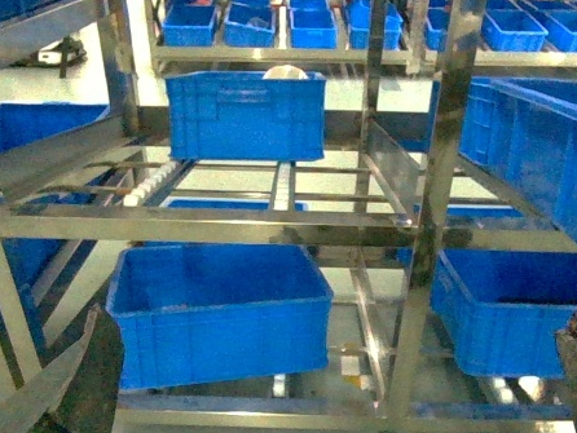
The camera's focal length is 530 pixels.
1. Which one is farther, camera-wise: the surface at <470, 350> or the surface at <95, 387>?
The surface at <470, 350>
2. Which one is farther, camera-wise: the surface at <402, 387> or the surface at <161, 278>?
The surface at <161, 278>
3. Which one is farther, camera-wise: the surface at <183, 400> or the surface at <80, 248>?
The surface at <80, 248>
